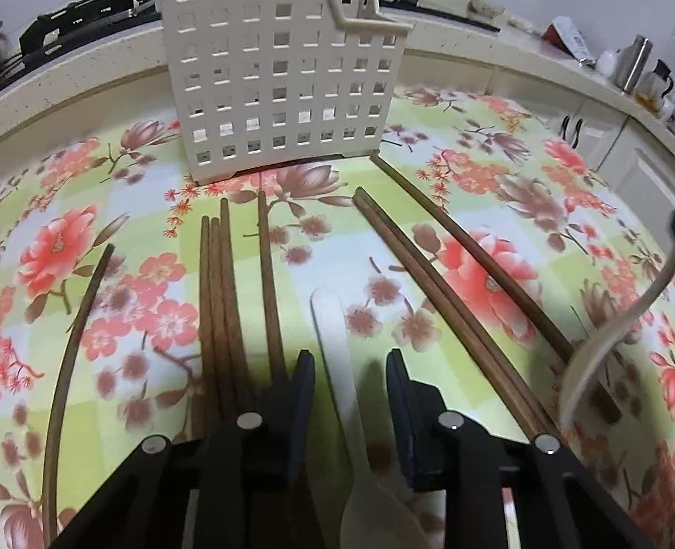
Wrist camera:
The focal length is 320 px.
distance camera the spot at 415,277
(Unit: centimetres) Tell me briefly. Answer: Its depth is about 17.3 centimeters.
Tell me how far into the scene the spot at 129,423 sits, measured from the camera. (Unit: centimetres) Tell me briefly. Answer: The spot at 129,423 sits about 11.1 centimeters away.
What's the depth to the spot at 224,366 in centimetres? Tell me briefly. Answer: Maybe 13.3 centimeters.
Is the spot at 223,326 nearer the camera than the spot at 254,200 is? Answer: Yes
